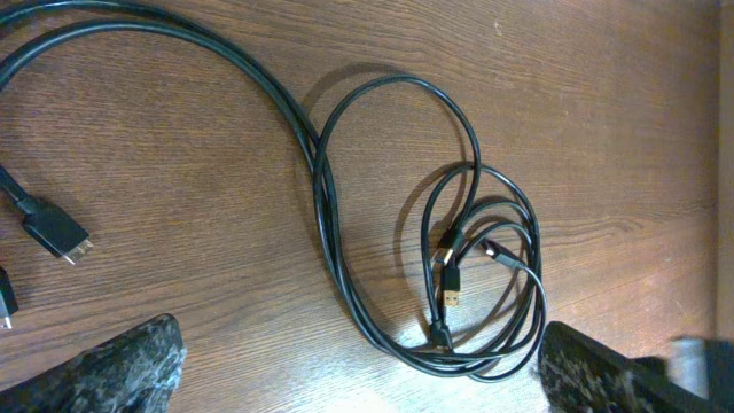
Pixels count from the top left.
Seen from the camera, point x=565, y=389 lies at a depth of 8.5cm.
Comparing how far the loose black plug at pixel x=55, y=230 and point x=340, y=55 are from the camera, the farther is point x=340, y=55.
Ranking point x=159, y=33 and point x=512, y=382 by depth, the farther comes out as point x=512, y=382.
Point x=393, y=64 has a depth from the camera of 28.4cm.
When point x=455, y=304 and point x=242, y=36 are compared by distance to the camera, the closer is point x=242, y=36.
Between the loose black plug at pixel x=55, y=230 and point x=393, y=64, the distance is 23.3cm.
